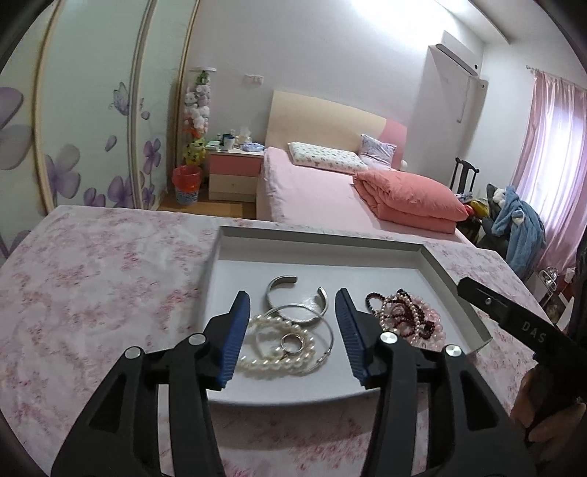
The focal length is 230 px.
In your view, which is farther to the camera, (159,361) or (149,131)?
(149,131)

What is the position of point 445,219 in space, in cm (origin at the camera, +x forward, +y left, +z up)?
(123.4, -100.0, 12.2)

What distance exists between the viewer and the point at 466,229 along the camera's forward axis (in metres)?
2.065

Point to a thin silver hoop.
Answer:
[323,323]

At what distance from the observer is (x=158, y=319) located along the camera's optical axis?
0.182m

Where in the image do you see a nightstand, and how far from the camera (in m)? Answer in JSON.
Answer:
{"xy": [231, 176], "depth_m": 1.845}

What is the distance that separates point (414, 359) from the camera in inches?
2.44

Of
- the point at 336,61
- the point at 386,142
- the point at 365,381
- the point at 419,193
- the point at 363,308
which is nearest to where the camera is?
the point at 365,381

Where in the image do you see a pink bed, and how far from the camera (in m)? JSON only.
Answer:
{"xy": [312, 184], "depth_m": 1.444}

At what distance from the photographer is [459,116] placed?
2.059m

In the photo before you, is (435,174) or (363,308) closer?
(363,308)

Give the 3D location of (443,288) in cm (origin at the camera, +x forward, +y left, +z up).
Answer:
(28.5, -23.1, -7.6)

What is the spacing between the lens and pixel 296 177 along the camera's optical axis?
1.485 m

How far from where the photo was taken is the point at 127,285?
201mm

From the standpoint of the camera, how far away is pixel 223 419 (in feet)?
0.406

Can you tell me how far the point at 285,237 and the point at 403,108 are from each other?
8.285 ft

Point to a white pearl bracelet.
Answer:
[272, 363]

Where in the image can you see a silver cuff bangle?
(279, 290)

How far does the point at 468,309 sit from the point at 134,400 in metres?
0.352

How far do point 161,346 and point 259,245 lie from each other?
0.173 m

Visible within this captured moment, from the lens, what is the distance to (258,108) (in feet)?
6.048

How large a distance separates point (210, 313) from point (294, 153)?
1.744 m

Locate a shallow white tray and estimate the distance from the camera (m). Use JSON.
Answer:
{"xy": [323, 239], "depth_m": 0.308}
